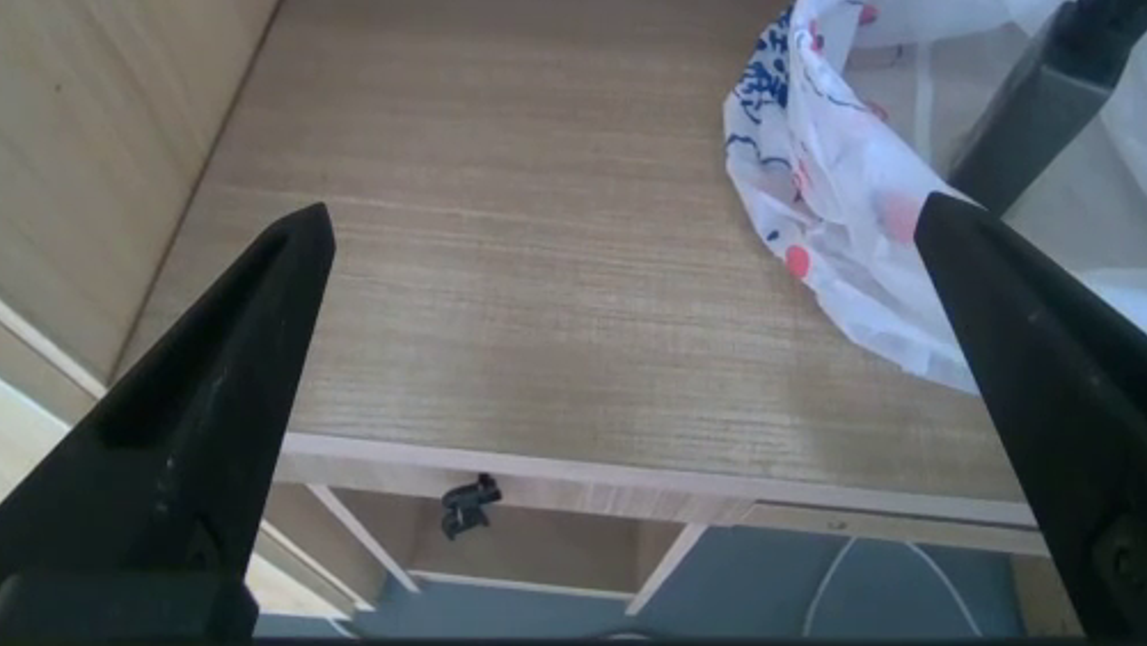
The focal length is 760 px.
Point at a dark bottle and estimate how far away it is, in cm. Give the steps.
Pixel: (1063, 79)
Opposite edges: (1025, 55), (1100, 107)
Size in the image = √((1100 - 1025)² + (107 - 55)²) = 91 px
Physical size ≈ 3.8 cm
Distance = focal length · physical size / size in the image = 760 · 3.8 / 91 = 31.7 cm
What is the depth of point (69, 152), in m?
0.29
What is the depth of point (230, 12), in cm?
40.1
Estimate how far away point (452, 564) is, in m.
0.79
